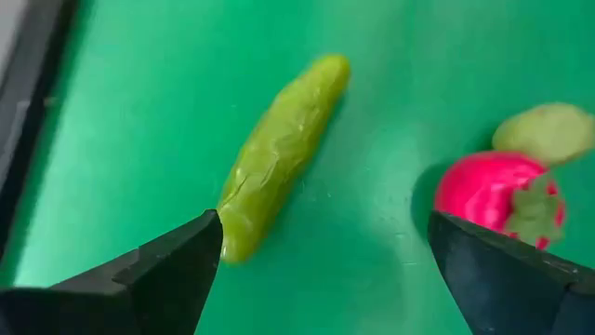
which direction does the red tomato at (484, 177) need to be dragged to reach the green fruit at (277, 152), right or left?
left
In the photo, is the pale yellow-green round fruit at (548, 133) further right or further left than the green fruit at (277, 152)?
right
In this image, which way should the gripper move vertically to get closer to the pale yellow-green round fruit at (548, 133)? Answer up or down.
up
